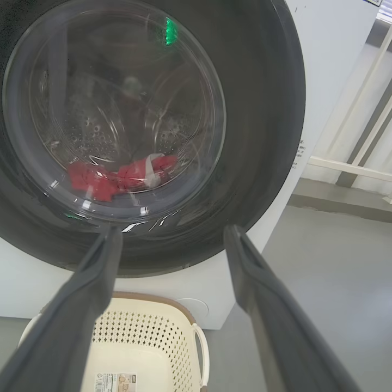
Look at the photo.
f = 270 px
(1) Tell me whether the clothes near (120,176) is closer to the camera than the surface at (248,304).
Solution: No.
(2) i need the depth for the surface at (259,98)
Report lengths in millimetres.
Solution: 343 millimetres.
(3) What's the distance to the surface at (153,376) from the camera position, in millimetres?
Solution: 525 millimetres.
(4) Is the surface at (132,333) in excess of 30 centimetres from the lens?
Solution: Yes.
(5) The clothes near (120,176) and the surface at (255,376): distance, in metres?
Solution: 0.533 metres.
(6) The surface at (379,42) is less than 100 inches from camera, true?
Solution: Yes.
